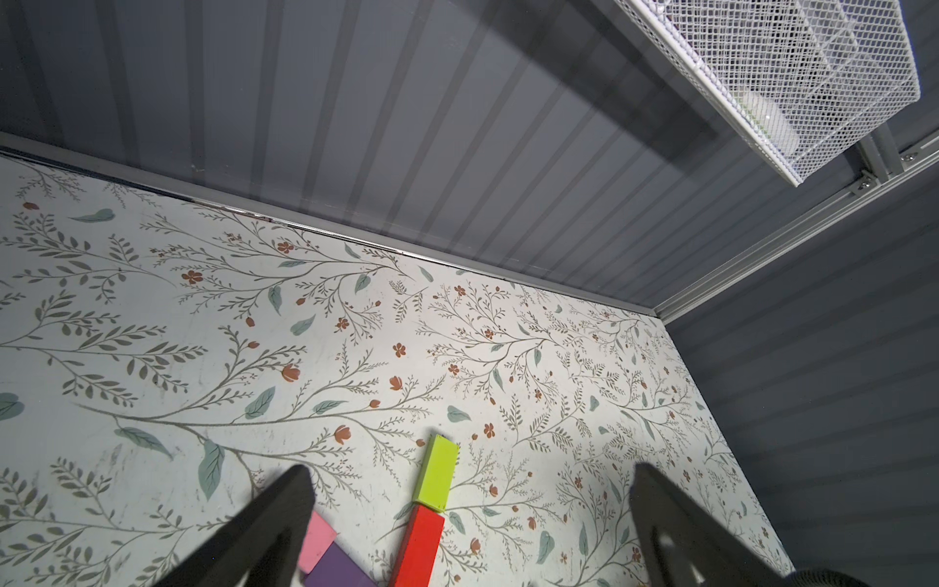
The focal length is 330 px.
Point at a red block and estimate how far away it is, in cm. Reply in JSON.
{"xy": [425, 524], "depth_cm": 29.4}
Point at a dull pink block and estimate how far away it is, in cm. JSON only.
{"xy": [321, 534], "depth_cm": 25.2}
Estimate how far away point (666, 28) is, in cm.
22.5
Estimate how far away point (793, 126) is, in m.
0.331
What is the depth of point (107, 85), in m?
0.303
